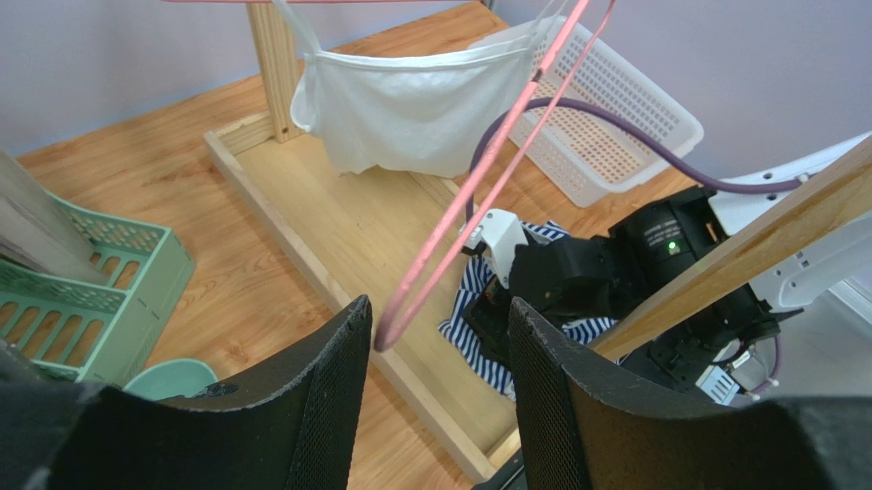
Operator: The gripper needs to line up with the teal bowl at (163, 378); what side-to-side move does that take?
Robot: left by 28.7 centimeters
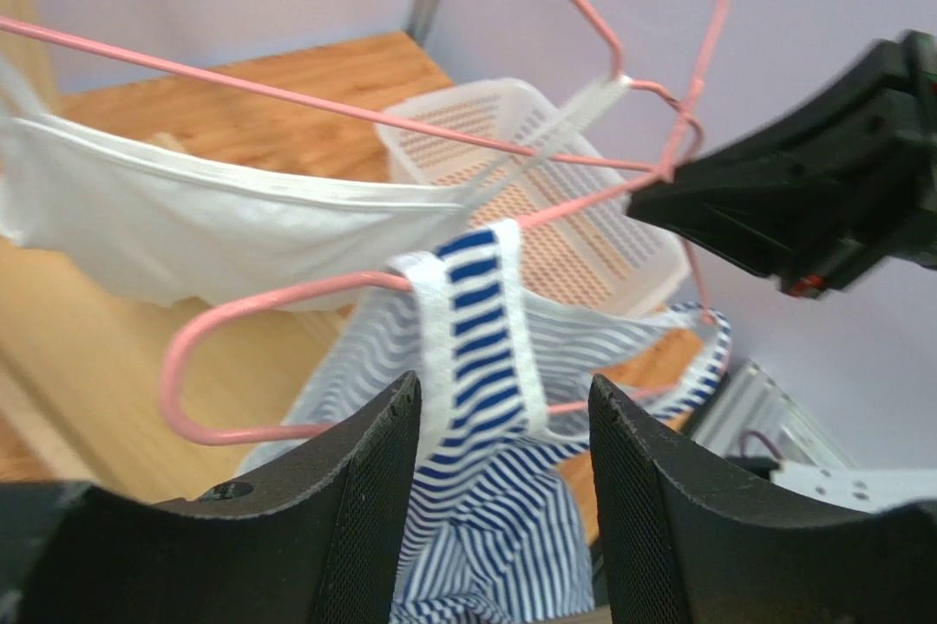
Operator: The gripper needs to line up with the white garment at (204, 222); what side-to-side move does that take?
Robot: left by 15.1 centimeters
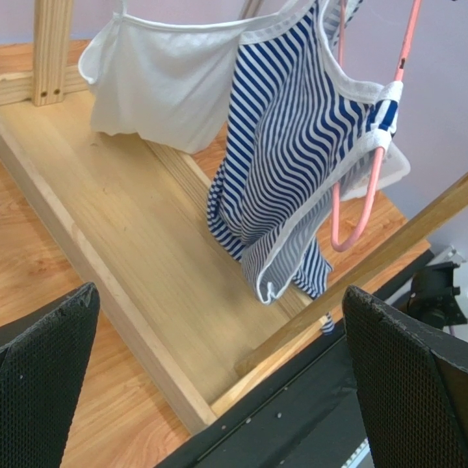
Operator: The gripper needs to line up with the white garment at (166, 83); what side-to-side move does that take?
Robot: left by 6.4 centimeters
